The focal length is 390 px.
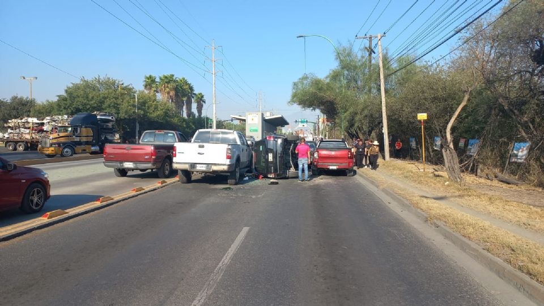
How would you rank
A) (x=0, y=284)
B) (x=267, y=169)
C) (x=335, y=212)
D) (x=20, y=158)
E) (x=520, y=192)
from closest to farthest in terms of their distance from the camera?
(x=0, y=284)
(x=335, y=212)
(x=520, y=192)
(x=267, y=169)
(x=20, y=158)

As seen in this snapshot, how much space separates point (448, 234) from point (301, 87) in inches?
1223

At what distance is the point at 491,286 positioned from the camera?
15.6ft

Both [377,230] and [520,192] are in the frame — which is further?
[520,192]

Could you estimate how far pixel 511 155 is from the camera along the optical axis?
47.7ft

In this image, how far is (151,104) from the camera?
54.0 meters

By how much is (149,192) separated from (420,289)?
361 inches

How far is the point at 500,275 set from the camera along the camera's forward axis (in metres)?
5.09

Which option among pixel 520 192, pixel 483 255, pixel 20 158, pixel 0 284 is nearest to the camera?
pixel 0 284

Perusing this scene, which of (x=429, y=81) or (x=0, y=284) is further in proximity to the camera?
(x=429, y=81)

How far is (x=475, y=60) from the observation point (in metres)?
15.6

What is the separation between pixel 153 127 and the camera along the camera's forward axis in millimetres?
58062

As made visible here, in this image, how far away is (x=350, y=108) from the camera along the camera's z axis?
102ft

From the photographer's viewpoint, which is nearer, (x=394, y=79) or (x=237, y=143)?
(x=237, y=143)

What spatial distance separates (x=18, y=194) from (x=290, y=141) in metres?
13.9

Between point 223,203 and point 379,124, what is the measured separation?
24.8 metres

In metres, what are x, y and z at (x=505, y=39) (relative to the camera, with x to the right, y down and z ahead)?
(8.20, -3.99, 13.59)

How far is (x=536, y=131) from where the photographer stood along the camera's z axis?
45.4ft

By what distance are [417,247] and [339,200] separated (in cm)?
474

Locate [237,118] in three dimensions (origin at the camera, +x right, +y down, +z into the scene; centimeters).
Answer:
(-656, -656, 7412)

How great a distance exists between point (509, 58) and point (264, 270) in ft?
44.2

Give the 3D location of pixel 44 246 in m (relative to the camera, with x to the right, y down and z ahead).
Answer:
(-3.60, 1.49, 6.14)

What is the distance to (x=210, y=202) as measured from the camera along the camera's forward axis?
410 inches
